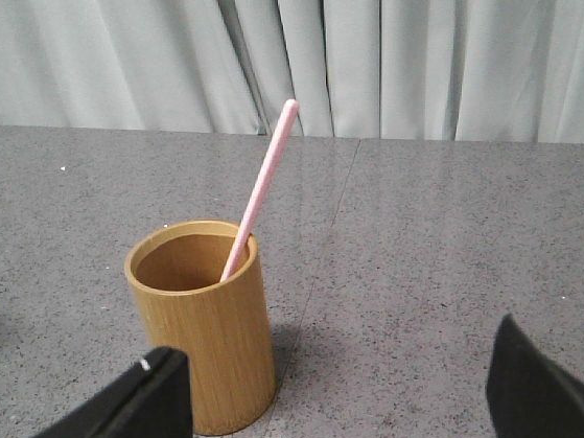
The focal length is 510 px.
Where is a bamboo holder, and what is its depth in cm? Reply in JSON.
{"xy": [207, 318], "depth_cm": 30.6}
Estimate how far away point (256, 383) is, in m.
0.359
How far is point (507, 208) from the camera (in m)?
0.594
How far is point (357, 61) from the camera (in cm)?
71.0
